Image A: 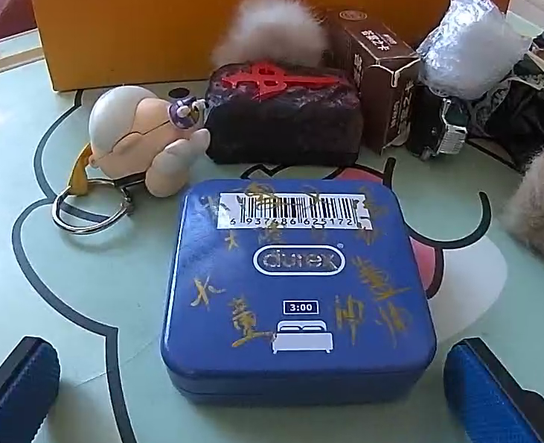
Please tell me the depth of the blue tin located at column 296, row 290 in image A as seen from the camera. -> about 12.0 cm
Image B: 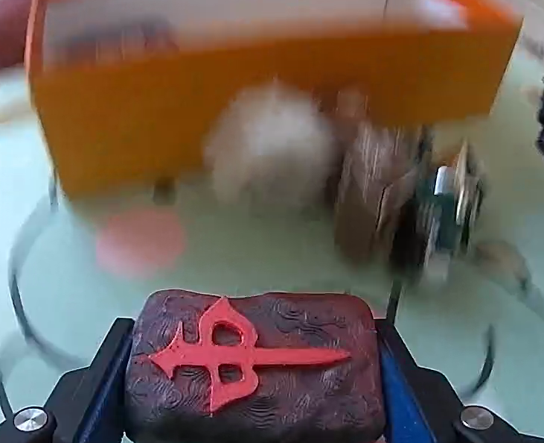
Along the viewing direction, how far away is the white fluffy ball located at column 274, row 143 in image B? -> about 16.5 cm
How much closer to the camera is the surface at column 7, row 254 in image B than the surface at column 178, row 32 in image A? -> 4.2 cm
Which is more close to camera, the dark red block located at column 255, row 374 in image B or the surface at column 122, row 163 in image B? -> the dark red block located at column 255, row 374 in image B
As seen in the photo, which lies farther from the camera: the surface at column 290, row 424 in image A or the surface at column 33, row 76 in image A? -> the surface at column 33, row 76 in image A
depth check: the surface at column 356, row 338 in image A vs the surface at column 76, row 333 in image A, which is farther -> the surface at column 76, row 333 in image A
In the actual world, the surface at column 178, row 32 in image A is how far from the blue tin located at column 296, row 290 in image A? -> about 16.3 cm
